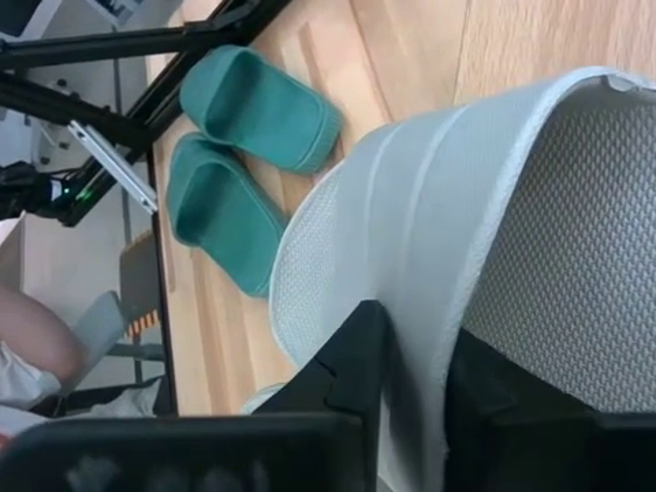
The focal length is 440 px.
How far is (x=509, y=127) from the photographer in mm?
83

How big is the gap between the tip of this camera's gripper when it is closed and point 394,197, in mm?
31

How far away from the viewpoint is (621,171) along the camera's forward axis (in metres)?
0.115

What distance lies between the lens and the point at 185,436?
3.6 centimetres

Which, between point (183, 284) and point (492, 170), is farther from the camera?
point (183, 284)

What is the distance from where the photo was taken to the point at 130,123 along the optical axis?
65.0cm

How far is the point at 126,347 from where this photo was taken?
1095 millimetres

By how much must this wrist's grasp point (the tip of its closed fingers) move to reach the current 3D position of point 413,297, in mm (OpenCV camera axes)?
(-1, -7, -14)

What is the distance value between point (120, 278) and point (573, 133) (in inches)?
108.84

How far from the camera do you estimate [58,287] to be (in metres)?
3.192

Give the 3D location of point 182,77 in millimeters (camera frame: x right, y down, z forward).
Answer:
(-204, -238, 641)

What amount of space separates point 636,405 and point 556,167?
72 millimetres

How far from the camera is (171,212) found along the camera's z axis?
508 millimetres

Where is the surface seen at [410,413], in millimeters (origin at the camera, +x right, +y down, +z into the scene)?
(17, 34, 90)

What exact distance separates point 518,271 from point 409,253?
53mm

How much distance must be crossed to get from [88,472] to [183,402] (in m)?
0.537

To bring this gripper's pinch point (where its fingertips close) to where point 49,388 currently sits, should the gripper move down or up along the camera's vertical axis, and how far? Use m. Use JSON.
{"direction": "down", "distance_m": 0.246}

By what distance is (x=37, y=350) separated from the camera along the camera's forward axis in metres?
0.848

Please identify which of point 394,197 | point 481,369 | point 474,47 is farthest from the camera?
point 474,47

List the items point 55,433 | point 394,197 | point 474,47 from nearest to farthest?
point 55,433 < point 394,197 < point 474,47

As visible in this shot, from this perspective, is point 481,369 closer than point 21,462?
No

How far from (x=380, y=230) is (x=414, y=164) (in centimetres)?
2.0

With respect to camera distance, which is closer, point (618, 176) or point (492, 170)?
point (492, 170)

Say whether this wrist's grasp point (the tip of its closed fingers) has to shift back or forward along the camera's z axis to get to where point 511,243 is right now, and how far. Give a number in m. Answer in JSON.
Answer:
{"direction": "forward", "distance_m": 0.024}

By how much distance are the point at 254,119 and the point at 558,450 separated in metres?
0.474

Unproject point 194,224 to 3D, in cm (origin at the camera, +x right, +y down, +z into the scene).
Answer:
(-14.5, -2.3, 50.1)

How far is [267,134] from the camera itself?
46.1 centimetres
